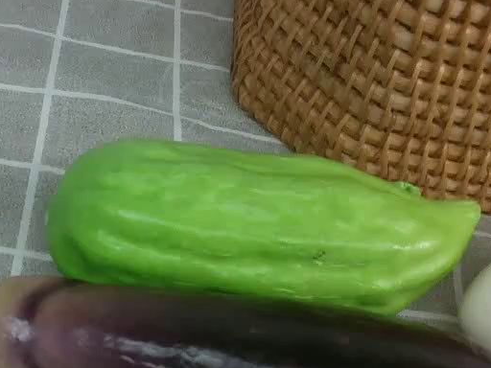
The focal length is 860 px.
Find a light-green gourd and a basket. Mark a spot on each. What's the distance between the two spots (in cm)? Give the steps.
Light-green gourd: pixel (178, 216), depth ≈ 23.9 cm
Basket: pixel (490, 48), depth ≈ 28.4 cm
Offset across the image ≈ 11.8 cm
Depth offset = 28.4 - 23.9 = 4.5 cm
Straight-line distance = √(offset across the image² + depth offset²) = √(11.8² + 4.5²) = 12.6 cm
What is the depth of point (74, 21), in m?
0.371
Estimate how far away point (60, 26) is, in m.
0.365
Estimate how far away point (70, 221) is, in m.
0.243
